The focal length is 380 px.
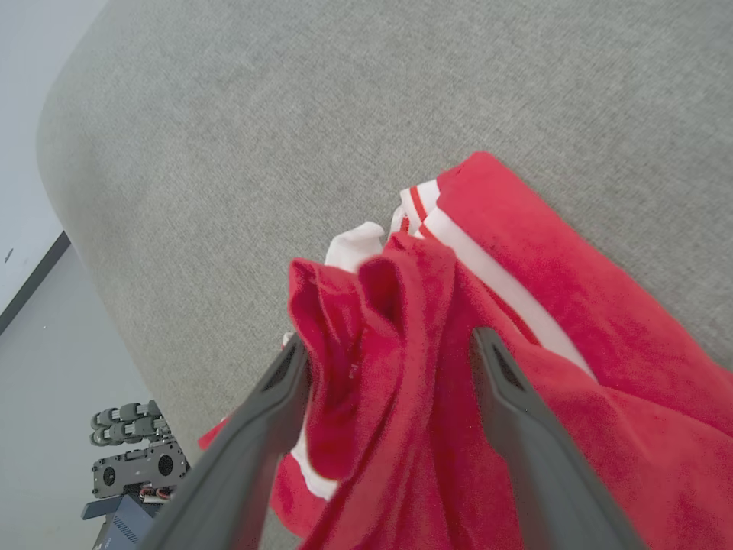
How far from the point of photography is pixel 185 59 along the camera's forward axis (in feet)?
0.874

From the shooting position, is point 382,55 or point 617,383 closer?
point 617,383

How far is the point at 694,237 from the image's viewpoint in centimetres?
12.5

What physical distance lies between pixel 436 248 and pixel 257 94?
167 mm

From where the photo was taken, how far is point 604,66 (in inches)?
5.91

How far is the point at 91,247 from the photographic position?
11.22 inches

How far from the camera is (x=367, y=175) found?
0.181 m

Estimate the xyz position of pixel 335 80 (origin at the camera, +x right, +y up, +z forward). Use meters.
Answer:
(-0.016, 0.104, 0.203)

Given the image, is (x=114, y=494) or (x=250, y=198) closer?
(x=250, y=198)

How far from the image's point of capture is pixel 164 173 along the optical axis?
0.820 ft

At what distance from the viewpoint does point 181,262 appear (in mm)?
231

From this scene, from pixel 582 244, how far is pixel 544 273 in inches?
0.66

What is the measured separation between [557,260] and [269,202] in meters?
0.145

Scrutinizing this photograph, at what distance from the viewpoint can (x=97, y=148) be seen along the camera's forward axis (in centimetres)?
29.3

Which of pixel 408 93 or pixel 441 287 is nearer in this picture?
pixel 441 287

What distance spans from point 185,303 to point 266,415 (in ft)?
0.572

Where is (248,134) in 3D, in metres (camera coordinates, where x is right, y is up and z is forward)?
(-0.068, 0.081, 0.221)
